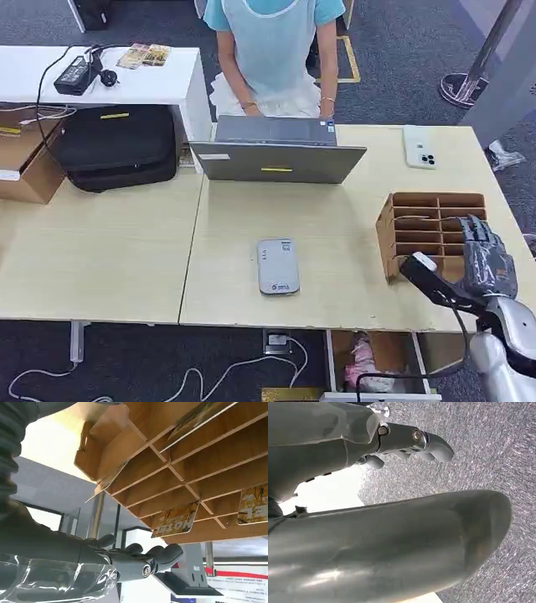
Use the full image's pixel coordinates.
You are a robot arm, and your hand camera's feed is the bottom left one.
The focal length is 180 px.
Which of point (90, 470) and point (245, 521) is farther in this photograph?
point (90, 470)

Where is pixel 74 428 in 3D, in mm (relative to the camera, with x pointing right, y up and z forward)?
(-87, 108, 266)

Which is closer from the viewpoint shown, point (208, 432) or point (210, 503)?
point (208, 432)

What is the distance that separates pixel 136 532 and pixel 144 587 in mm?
1060

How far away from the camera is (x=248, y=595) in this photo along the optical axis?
658.1 centimetres

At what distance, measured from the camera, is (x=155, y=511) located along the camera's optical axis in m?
0.23

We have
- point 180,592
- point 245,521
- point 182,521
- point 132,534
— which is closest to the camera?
point 245,521

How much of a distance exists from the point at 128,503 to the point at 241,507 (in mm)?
140

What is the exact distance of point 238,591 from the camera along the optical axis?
270.62 inches

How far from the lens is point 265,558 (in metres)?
6.54

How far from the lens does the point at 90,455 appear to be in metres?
0.24

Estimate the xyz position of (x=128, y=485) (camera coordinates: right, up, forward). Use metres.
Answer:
(-0.007, 0.020, 0.212)

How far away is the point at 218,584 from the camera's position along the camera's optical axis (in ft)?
24.53

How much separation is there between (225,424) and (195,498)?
8.0cm

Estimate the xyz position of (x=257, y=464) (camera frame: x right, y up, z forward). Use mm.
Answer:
(106, 33, 152)

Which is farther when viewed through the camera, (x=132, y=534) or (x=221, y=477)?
(x=132, y=534)

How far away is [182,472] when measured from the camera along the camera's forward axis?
0.17 metres

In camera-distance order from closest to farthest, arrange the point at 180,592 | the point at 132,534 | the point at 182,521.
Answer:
the point at 182,521
the point at 180,592
the point at 132,534

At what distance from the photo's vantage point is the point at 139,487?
23.7cm

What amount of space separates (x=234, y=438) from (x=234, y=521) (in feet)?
0.32

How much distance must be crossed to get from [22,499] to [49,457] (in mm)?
2468

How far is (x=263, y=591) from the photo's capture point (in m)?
6.30

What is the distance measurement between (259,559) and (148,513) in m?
8.23
